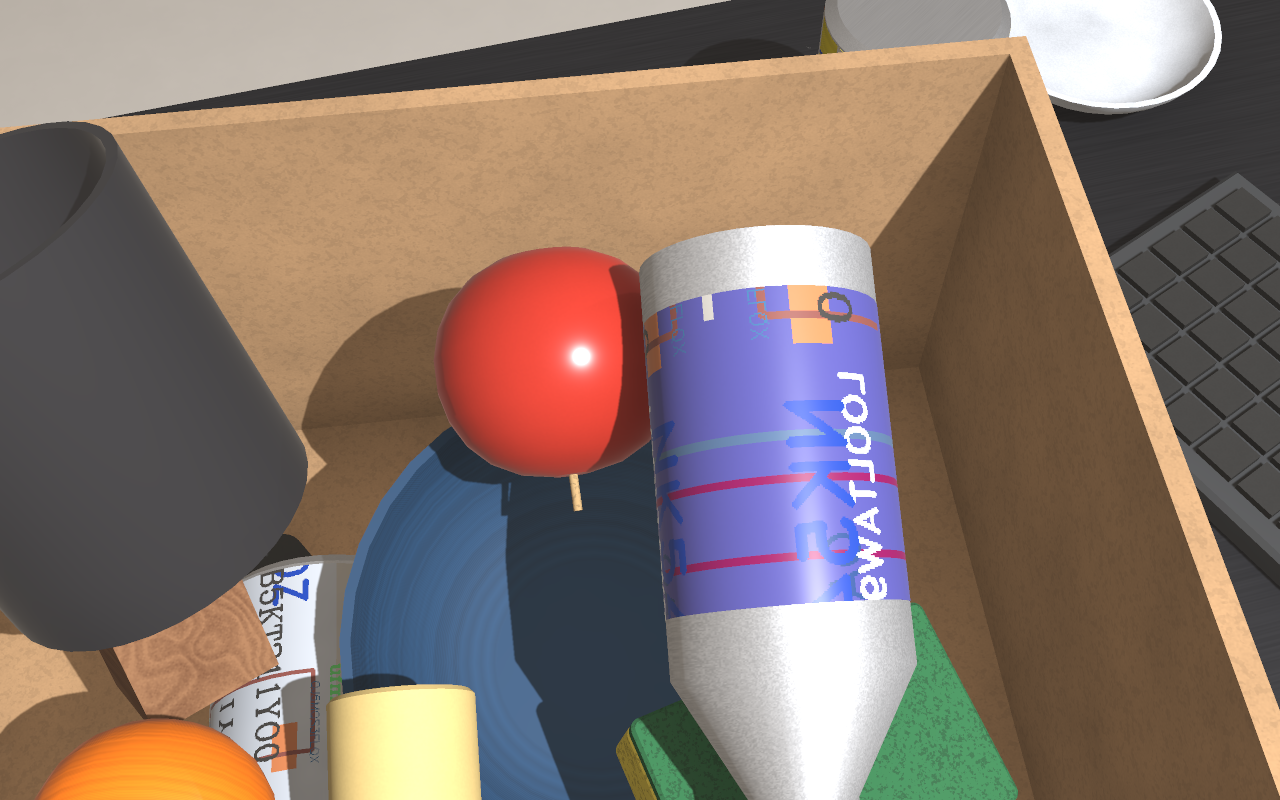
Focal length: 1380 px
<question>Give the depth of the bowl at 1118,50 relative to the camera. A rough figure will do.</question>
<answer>640 millimetres</answer>
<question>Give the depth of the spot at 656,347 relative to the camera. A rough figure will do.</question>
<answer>341 millimetres</answer>
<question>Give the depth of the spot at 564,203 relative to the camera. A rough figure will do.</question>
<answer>440 millimetres</answer>
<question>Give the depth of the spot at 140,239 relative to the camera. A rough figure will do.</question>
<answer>323 millimetres</answer>
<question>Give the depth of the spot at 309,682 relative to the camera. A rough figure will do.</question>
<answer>402 millimetres</answer>
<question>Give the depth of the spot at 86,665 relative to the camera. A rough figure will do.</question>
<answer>484 millimetres</answer>
